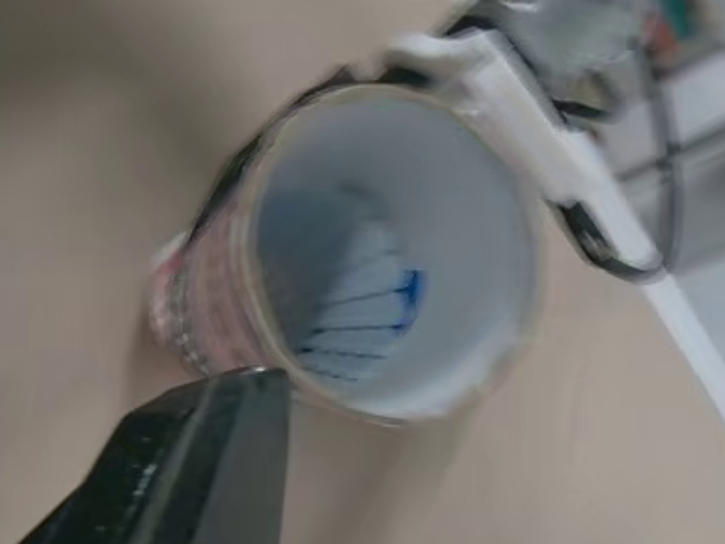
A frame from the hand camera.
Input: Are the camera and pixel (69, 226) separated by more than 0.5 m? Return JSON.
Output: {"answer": false}
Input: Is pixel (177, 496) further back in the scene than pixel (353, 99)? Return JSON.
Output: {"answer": false}
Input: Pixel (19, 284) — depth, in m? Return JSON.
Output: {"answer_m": 0.227}
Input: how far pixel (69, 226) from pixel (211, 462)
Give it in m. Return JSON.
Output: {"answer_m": 0.196}
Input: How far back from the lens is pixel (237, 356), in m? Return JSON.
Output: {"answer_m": 0.182}
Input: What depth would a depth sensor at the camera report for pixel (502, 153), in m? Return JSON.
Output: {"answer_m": 0.191}
